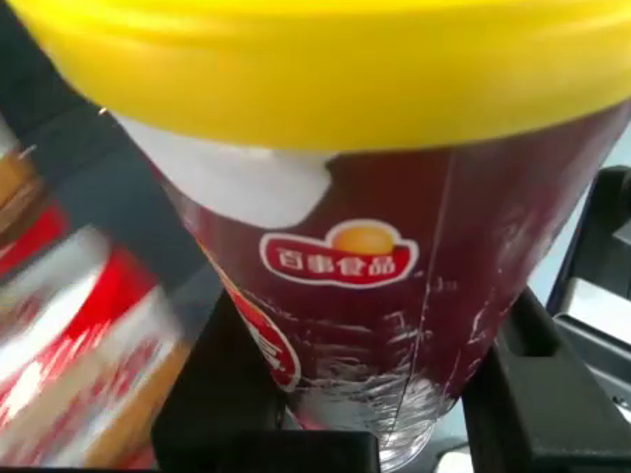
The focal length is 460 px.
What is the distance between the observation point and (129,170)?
39.1 centimetres

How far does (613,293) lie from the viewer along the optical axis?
0.443 meters

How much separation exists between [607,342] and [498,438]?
422 millimetres

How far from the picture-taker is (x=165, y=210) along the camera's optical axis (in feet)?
1.209

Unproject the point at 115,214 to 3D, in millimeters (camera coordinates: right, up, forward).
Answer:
(-156, 17, 361)

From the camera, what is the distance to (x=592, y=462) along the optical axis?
6.2cm

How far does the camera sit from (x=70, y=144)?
0.366 m

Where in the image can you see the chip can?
[371, 290]

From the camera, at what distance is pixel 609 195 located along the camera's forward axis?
52.1 centimetres

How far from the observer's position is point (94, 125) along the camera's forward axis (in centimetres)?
37.6

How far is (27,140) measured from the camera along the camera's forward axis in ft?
1.114

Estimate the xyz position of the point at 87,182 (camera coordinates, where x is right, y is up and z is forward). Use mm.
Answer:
(-187, 44, 379)

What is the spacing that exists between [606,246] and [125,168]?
486 millimetres

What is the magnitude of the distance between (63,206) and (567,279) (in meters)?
0.472

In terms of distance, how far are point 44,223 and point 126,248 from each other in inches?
2.31
